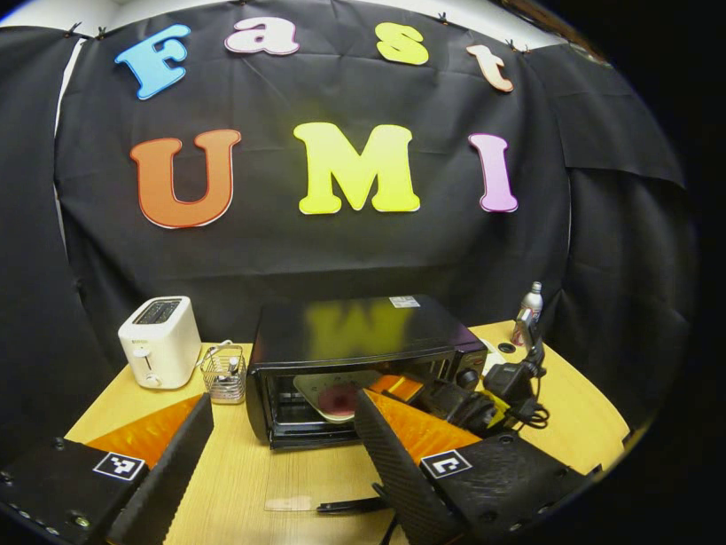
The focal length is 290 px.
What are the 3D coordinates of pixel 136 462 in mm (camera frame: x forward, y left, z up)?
(47, 65, -71)

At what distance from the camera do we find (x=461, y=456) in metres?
0.074

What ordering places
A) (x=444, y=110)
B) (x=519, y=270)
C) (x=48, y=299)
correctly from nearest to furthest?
(x=48, y=299) → (x=444, y=110) → (x=519, y=270)

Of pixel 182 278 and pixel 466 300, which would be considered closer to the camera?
pixel 182 278

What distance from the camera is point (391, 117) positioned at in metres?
0.677

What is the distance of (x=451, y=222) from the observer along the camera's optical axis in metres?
0.757

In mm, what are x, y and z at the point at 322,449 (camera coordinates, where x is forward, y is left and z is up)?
(334, 40, -290)

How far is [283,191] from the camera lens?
0.622 m

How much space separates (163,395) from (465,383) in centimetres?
50.0

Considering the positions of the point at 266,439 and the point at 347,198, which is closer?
the point at 266,439

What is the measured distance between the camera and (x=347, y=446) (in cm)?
34.5

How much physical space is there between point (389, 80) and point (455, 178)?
382mm

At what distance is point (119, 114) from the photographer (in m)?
0.425

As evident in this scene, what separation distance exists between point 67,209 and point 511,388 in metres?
0.980

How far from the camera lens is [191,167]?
1.786 ft

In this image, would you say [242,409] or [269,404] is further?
[242,409]

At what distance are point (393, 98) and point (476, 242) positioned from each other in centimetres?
51.9

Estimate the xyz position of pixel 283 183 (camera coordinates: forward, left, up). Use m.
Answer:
(0.620, 0.178, 0.242)

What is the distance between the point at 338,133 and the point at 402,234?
1.098ft

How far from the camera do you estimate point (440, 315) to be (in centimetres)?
42.4

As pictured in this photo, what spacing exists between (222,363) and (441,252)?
2.040 feet

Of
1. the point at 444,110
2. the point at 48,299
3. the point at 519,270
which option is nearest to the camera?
the point at 48,299

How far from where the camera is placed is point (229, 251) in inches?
23.83
